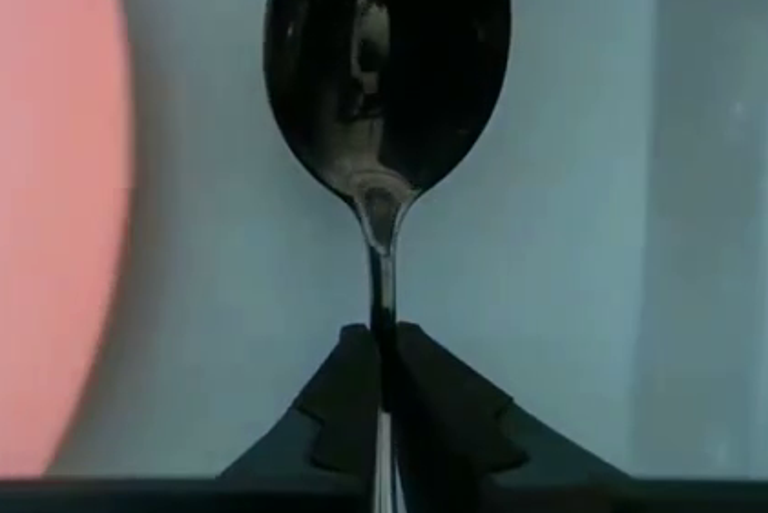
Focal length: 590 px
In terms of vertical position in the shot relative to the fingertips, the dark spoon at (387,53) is further up.
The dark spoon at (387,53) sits 9.8 cm from the camera.
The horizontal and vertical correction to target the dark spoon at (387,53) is 0.2 cm to the left and 5.2 cm up.
